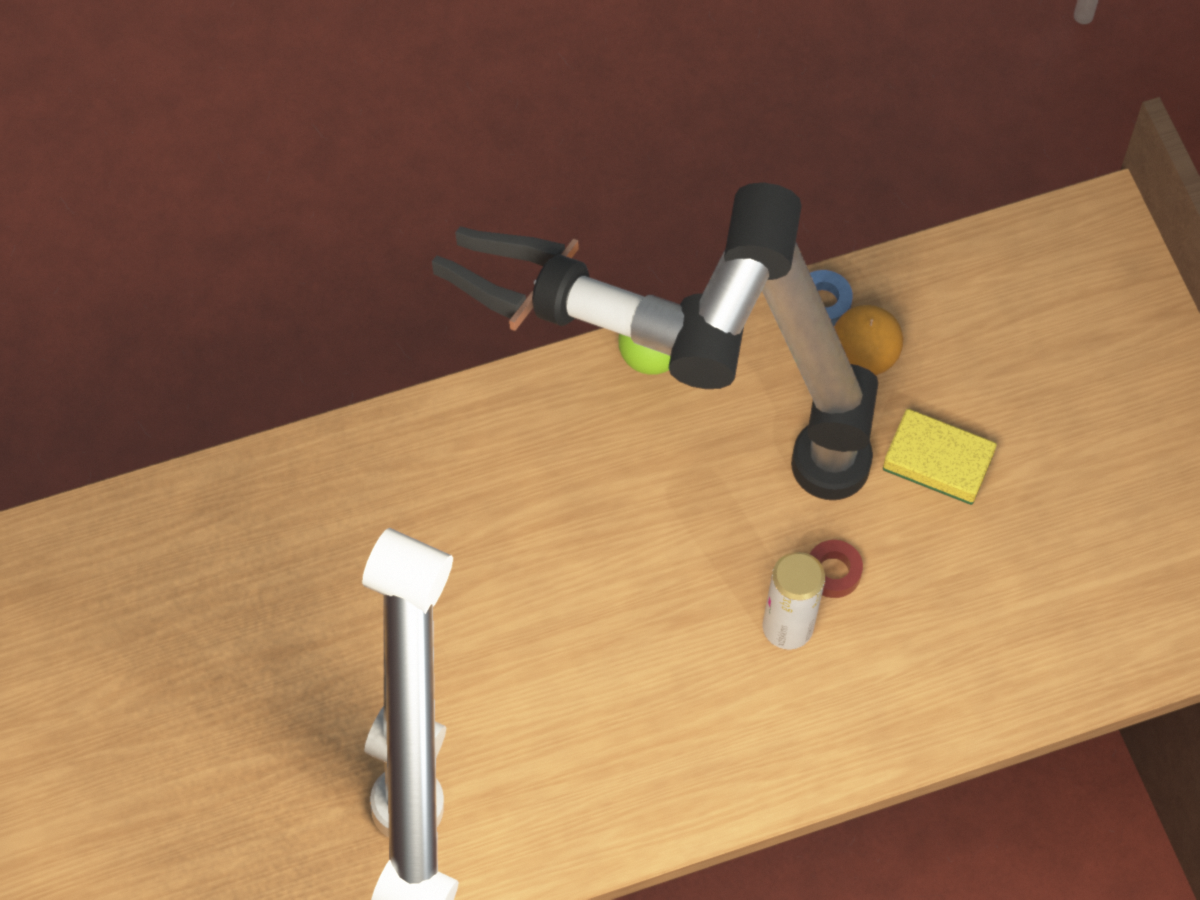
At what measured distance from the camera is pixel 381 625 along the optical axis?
3713 millimetres

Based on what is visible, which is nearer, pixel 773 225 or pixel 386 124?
pixel 773 225

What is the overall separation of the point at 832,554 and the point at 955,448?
0.177 metres

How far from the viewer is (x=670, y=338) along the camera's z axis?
341.8 centimetres

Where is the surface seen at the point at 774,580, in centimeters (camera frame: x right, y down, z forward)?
(17.5, 13.1, 360.8)

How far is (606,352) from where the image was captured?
386.4cm

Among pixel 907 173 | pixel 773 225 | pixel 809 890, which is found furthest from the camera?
pixel 907 173

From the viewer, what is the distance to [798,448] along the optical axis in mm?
3783

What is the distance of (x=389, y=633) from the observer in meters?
3.129

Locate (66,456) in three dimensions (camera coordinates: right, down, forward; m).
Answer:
(-0.704, 0.009, 4.751)

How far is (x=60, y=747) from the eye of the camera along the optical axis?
364.0 centimetres

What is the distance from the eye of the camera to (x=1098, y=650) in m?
3.731

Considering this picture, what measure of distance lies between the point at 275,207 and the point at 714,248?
0.603 m

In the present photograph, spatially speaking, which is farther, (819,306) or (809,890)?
(809,890)

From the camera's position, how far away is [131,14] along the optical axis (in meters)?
5.060

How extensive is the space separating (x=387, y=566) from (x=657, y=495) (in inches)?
28.69

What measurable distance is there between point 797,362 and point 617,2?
63.81 inches

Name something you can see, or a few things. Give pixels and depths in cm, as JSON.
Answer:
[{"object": "can", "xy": [793, 600], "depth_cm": 360.3}]
